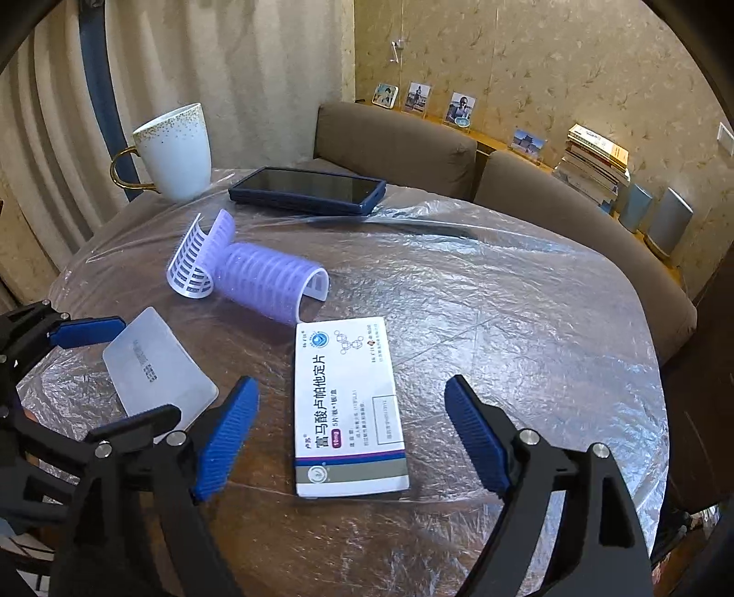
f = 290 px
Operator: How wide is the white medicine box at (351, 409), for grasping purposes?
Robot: About 5.5 cm.
